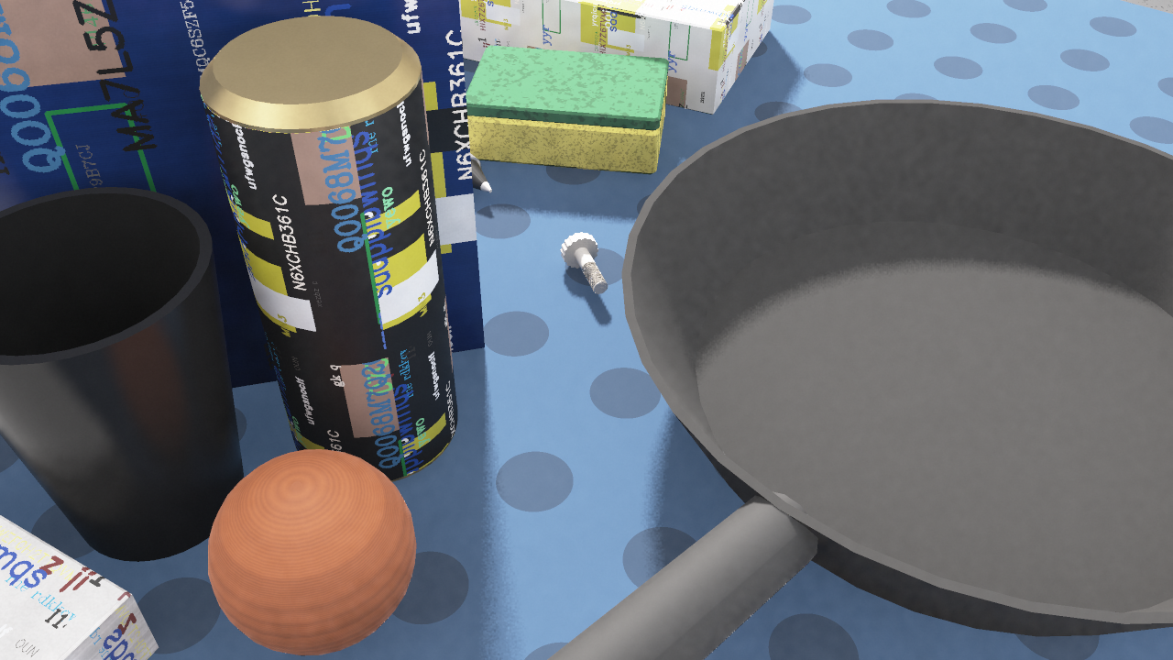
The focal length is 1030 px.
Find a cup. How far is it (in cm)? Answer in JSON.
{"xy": [128, 392], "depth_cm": 25.0}
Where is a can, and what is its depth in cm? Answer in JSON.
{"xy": [339, 233], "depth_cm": 25.3}
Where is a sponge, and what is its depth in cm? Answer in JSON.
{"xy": [567, 109], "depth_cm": 43.7}
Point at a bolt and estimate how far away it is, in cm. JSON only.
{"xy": [584, 258], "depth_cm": 39.2}
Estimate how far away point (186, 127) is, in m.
0.286
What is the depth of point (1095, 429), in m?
0.338
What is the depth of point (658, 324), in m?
0.336
